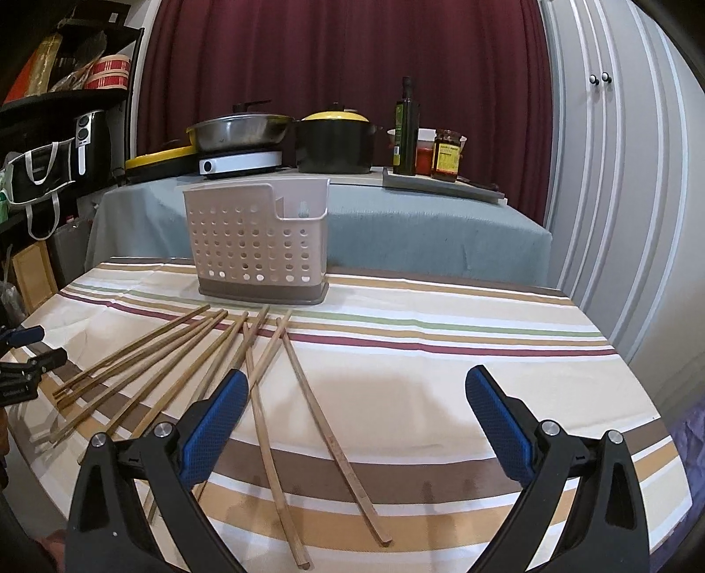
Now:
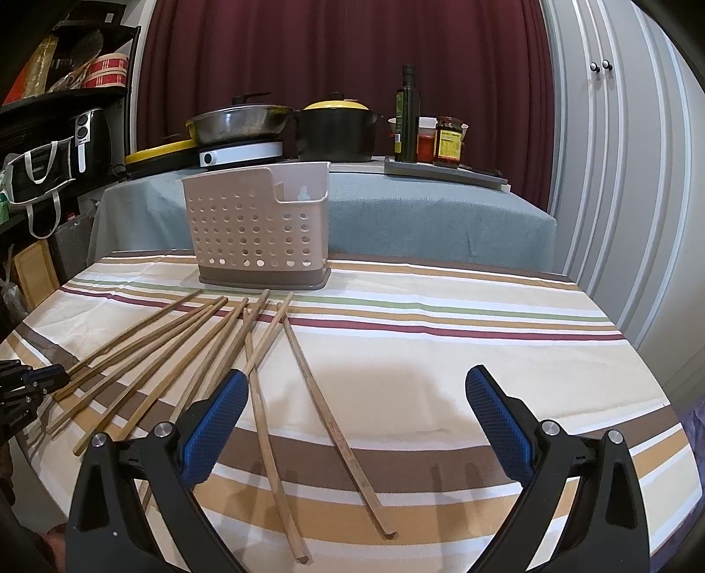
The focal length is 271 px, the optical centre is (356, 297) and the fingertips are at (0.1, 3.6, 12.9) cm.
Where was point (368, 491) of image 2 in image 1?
[365, 501]
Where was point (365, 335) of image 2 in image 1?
[363, 352]
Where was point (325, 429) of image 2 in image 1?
[324, 443]
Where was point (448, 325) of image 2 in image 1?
[443, 342]
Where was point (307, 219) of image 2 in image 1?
[307, 236]
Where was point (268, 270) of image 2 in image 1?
[267, 284]
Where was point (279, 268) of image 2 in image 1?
[278, 282]
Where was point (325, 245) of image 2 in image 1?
[324, 261]
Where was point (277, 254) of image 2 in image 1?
[276, 269]
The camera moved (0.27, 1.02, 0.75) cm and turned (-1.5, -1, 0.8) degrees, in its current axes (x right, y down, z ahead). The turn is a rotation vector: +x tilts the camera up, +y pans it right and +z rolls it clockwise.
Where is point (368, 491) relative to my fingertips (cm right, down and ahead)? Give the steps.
In image 1: (365, 501)
Lens distortion: too large to triangulate
Depth ~ 12.4 cm
Right of the camera ~ 0.7 cm
Down from the camera ~ 10.9 cm
From the fingertips = (right, down, depth) - fingertips = (0.7, 10.9, 12.4) - (0.1, 3.6, 12.9) = (0.6, 7.3, -0.5) cm
Is that point where the fingertips would close? no
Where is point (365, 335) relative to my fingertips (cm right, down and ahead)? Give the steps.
In image 1: (363, 352)
Lens distortion: small
With the camera's turn undone = (363, 352) rotated by (1.5, 1, -0.8) degrees = (368, 345)
Parallax in y = 345 - 335 = 10 px
Pixels from centre = 345 - 297 = 48 px
Depth = (focal length * move down - pixels from centre * move ahead) / parallax = (271 * 1.02 - 48 * 0.75) / 10 = (276.42 - 36) / 10 = 240.42 / 10 = 24.0 cm
Right of the camera = (x - centre x) * depth / focal length = (365 - 356) * 24.0 / 271 = 0.8 cm
Down from the camera = (y - centre y) * depth / focal length = (335 - 297) * 24.0 / 271 = 3.4 cm
From the fingertips = (right, down, depth) - fingertips = (0.8, 3.4, 24.0) - (0.1, 3.6, 12.9) = (0.7, -0.2, 11.1) cm
Is that point where the fingertips would close? no
